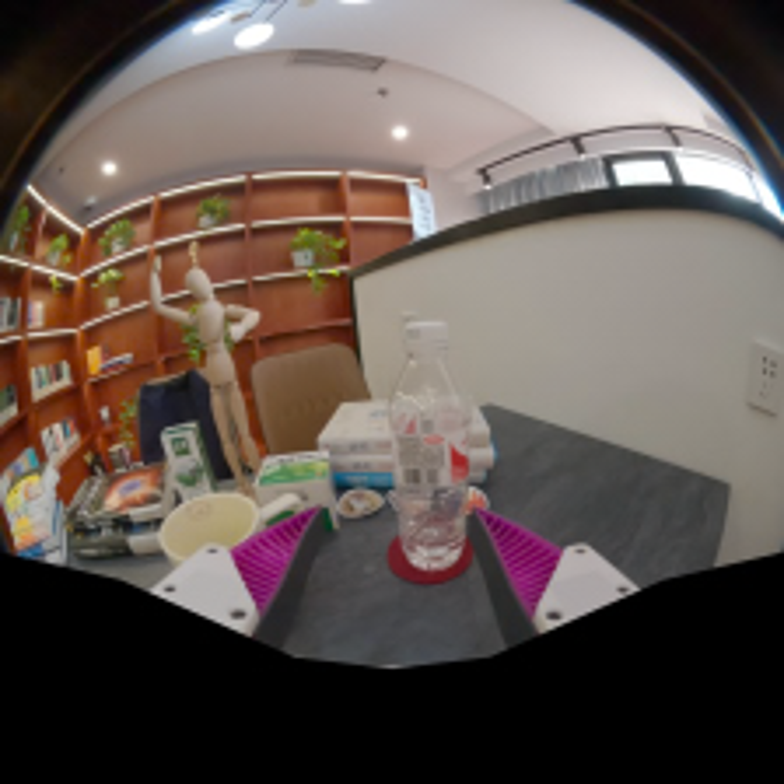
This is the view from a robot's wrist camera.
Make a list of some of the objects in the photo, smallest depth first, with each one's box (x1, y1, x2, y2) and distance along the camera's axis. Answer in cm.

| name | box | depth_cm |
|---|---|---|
| clear plastic bottle | [388, 322, 472, 570] | 20.4 |
| red round coaster | [388, 536, 472, 584] | 24.9 |
| wooden mannequin figure | [150, 242, 262, 497] | 31.1 |
| green white box | [256, 452, 340, 528] | 31.5 |
| green white box | [161, 420, 217, 504] | 32.9 |
| book stack | [318, 399, 497, 490] | 39.5 |
| brown chair | [252, 343, 371, 455] | 97.3 |
| green potted plant | [196, 196, 228, 228] | 166.7 |
| green potted plant | [290, 228, 346, 294] | 206.0 |

